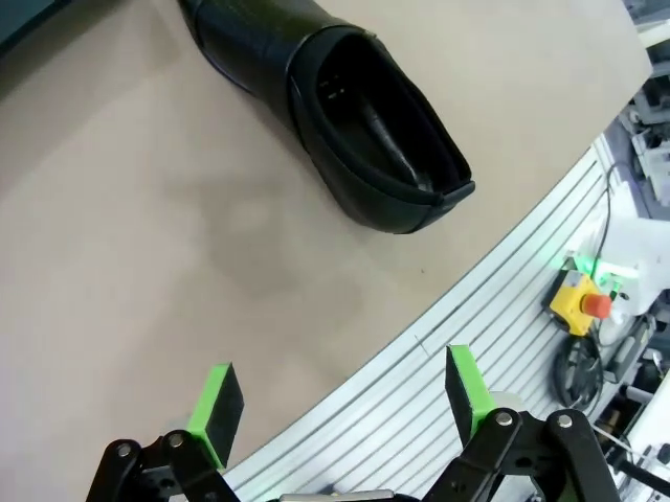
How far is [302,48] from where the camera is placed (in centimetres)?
17.4

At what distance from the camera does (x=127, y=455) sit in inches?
3.75

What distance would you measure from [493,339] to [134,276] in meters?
0.48

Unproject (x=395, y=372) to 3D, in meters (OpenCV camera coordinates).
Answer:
(0.075, 0.150, 0.474)

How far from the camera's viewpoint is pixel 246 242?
0.870ft

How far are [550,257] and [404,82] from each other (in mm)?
472

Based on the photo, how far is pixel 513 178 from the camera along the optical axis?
337 millimetres

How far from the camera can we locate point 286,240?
0.27 meters

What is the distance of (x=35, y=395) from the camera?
21.9cm

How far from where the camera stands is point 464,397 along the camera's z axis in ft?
0.39

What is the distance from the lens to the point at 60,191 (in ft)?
0.71

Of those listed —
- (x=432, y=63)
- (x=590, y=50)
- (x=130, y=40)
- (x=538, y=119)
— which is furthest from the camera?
(x=590, y=50)

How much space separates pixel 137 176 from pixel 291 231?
118 mm

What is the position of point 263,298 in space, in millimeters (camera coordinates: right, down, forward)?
(-54, 31, 273)

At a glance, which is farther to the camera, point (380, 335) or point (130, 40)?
point (380, 335)

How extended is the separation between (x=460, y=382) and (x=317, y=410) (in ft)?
1.17

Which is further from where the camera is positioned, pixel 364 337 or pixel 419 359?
pixel 419 359

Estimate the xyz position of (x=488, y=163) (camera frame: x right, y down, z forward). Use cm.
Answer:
(13.9, -8.6, 32.6)

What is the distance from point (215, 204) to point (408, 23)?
8.91 inches

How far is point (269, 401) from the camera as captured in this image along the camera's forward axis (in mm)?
282

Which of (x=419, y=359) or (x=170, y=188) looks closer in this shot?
(x=170, y=188)

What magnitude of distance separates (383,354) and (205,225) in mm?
296

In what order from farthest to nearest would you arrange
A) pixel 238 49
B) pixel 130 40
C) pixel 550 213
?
pixel 550 213
pixel 130 40
pixel 238 49
